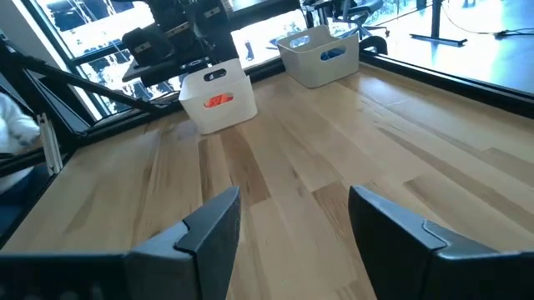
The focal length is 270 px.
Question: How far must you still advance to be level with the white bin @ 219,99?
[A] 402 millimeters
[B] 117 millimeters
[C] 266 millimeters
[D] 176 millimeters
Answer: A

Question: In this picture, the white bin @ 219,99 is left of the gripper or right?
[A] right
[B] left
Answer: B

